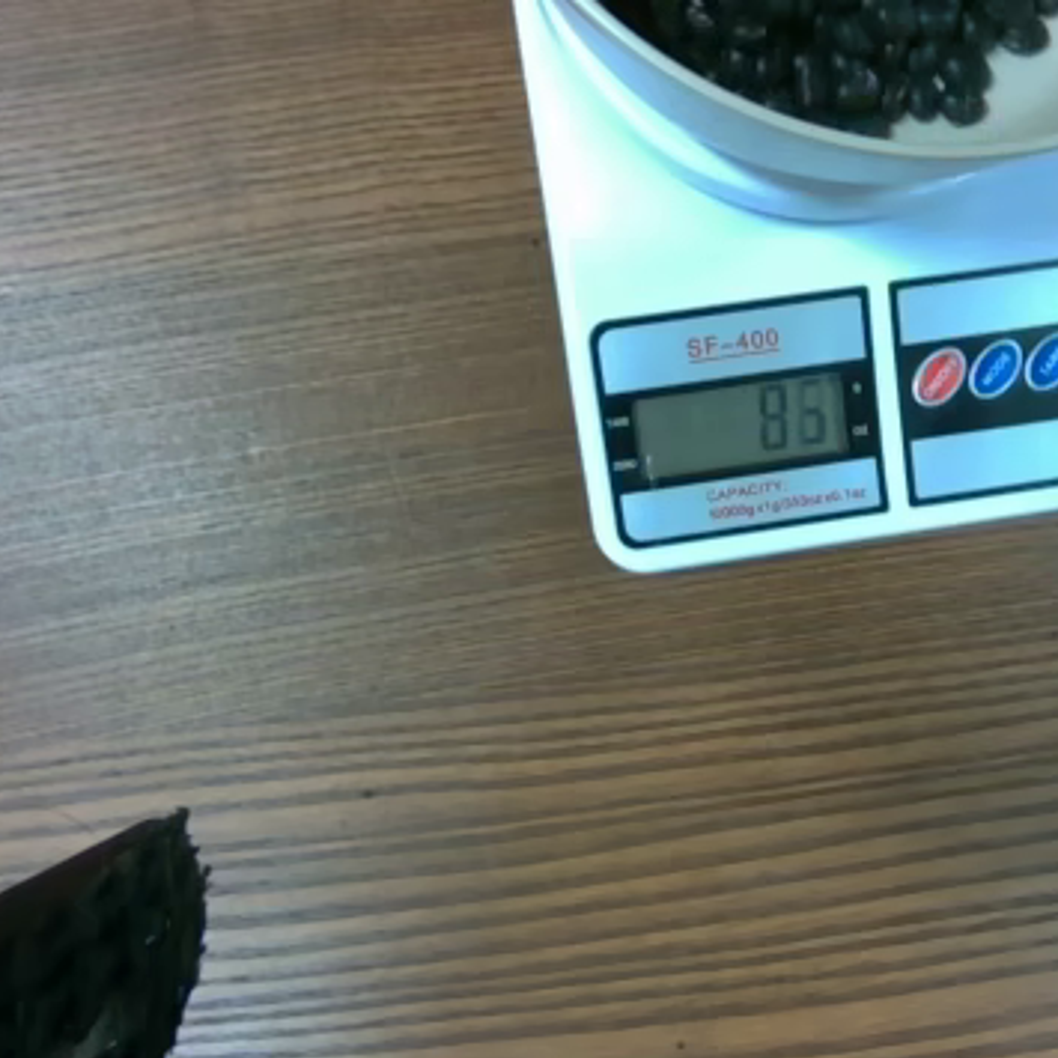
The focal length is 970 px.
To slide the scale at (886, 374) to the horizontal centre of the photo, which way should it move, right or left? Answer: Left.
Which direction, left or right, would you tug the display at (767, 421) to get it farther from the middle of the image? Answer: Right.
